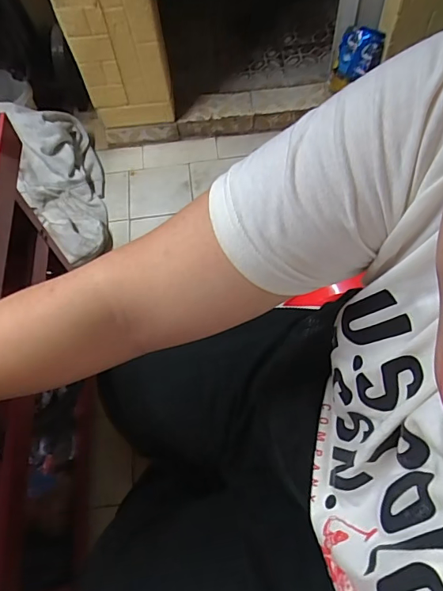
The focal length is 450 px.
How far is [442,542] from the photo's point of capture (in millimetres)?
247

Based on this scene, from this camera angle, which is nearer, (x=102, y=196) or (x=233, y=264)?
(x=233, y=264)

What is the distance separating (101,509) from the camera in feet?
3.378

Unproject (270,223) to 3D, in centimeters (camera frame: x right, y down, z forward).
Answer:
(3.1, -4.5, 28.3)

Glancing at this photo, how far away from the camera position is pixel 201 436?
59.6cm

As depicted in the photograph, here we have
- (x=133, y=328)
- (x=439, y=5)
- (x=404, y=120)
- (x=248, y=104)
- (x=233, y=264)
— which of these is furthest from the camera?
(x=248, y=104)

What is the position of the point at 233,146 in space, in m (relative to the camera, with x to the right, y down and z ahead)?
(0.043, -0.520, 1.584)

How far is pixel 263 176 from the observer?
0.934 feet

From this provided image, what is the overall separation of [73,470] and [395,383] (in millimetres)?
871

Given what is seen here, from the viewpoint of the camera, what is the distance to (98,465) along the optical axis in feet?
3.549

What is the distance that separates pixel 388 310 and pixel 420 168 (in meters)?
0.098

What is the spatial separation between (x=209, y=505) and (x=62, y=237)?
966 mm

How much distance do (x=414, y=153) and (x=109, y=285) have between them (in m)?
0.216

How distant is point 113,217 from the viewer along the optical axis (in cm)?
144.2

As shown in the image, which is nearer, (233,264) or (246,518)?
(233,264)

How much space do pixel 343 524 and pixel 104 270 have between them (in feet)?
0.893

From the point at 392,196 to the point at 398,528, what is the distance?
0.689ft

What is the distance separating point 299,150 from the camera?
0.271 meters

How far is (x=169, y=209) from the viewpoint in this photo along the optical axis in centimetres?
148.7

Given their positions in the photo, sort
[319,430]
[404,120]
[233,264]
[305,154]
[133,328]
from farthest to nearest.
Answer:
[319,430]
[133,328]
[233,264]
[305,154]
[404,120]

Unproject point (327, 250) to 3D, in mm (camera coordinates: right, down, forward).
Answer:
(66, -28, 283)

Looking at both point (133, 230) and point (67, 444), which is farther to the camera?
point (133, 230)

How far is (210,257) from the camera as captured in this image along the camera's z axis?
304 millimetres
